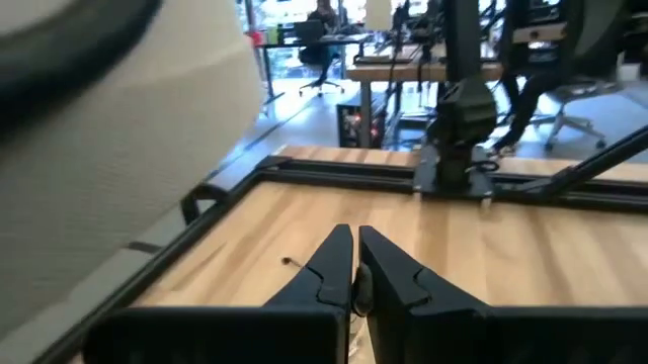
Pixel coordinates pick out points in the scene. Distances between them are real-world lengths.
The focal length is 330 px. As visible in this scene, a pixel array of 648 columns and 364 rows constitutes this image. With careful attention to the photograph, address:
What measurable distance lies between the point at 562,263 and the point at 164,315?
0.48 meters

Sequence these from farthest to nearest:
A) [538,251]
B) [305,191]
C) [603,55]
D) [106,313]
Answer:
[305,191] > [538,251] > [106,313] > [603,55]

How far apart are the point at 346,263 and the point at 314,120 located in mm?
3587

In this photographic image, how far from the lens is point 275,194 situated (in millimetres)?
610

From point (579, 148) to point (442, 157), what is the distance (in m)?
2.59

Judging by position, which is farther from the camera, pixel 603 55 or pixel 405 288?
pixel 603 55

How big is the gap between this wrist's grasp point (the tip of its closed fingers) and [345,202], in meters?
0.46

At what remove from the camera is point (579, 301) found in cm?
34.7

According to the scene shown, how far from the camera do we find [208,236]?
1.681 feet

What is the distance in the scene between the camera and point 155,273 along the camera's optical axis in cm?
43.5

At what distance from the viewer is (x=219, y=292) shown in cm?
40.5

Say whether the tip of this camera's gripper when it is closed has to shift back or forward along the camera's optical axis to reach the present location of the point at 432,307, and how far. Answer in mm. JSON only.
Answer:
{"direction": "back", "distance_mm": 52}

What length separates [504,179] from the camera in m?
0.55

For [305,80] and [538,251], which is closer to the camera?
[538,251]

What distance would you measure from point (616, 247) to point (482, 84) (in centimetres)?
27.7

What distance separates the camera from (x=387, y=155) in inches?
28.13

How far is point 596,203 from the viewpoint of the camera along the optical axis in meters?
0.48

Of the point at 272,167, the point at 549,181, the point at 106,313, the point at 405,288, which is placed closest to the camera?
the point at 405,288

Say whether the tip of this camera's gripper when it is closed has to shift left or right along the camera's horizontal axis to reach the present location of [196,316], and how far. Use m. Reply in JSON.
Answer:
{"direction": "left", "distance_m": 0.024}

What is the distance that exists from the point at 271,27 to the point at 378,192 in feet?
13.25

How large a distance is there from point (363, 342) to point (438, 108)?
0.35 metres

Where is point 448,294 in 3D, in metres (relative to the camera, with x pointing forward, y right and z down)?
(0.063, 0.023, 0.021)

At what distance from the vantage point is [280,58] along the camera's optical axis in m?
4.40

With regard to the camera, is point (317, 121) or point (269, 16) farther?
point (269, 16)

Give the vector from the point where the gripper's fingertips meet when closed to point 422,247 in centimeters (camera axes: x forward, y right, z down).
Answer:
(33.8, 12.2, 6.6)

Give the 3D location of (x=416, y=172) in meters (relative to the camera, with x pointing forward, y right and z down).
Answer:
(0.582, 0.160, -0.023)

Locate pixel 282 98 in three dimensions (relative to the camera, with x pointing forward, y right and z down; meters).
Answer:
(4.554, -0.599, -1.204)
